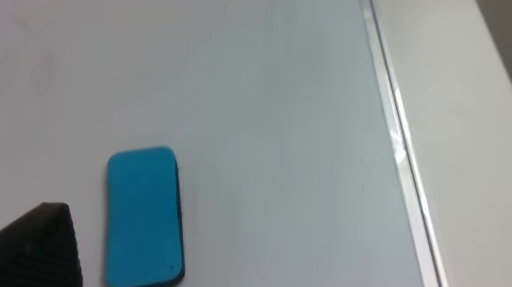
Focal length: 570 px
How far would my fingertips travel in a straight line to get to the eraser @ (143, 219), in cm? 34.8 centimetres
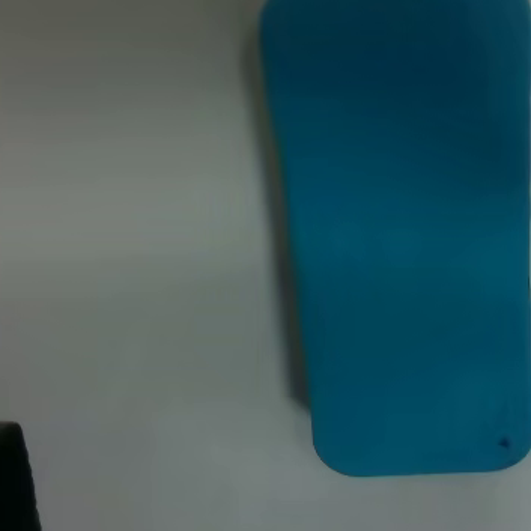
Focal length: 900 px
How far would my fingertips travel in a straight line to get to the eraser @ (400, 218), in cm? 8.0 centimetres
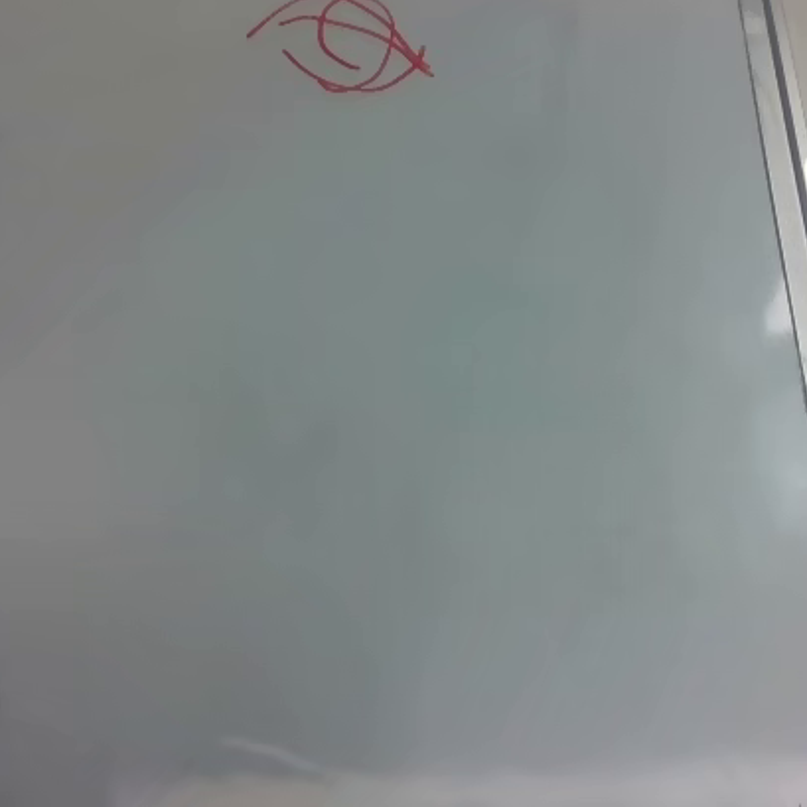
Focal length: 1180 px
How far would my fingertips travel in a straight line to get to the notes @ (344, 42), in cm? 41.4 centimetres
